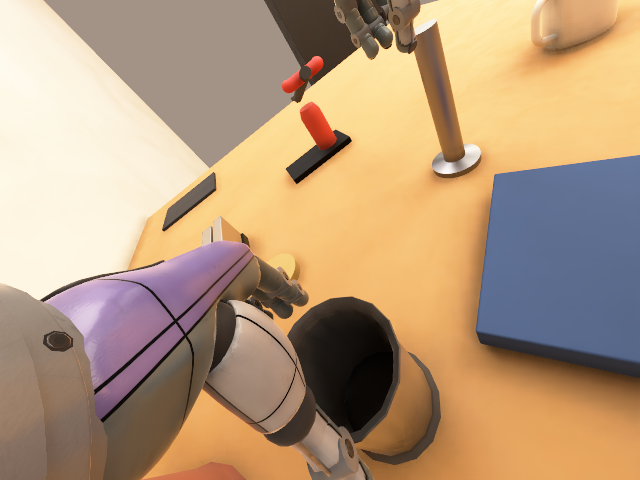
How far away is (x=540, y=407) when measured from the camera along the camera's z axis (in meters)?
0.181

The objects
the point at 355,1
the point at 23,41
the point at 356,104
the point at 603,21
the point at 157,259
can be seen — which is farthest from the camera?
the point at 23,41

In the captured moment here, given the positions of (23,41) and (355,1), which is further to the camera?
(23,41)

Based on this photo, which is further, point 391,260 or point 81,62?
point 81,62

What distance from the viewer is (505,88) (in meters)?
0.410

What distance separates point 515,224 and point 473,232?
0.048m

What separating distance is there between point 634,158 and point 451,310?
196 millimetres

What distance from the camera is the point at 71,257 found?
68.4 cm

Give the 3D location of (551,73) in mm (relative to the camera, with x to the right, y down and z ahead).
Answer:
(328, -236, 378)

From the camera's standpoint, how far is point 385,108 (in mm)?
581

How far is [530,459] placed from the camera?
0.554ft

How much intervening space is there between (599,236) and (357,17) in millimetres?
273

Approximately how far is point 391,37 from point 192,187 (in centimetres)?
94.5

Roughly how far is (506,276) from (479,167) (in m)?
0.179

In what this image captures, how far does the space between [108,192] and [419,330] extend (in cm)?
116.8

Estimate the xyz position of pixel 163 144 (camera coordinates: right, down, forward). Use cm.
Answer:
(-107.0, -65.3, 182.0)

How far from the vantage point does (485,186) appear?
0.317 metres

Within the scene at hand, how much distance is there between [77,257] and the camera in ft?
2.294

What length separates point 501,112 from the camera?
0.381 metres

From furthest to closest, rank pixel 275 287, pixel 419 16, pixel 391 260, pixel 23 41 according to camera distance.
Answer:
pixel 23 41 → pixel 419 16 → pixel 391 260 → pixel 275 287

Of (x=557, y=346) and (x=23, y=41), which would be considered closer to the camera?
(x=557, y=346)

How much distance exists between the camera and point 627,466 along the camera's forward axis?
5.87 inches

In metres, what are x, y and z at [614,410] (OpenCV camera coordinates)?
(0.181, 0.105, 0.164)
